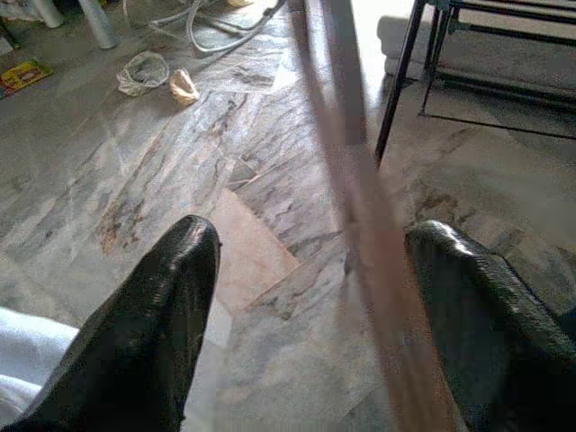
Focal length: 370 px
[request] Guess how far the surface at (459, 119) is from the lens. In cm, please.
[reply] about 109.2 centimeters
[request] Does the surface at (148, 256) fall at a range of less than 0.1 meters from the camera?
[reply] yes
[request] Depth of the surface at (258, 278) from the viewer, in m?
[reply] about 0.834 meters
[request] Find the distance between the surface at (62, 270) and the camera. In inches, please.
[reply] about 34.7 inches
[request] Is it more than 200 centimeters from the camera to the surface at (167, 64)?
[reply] no
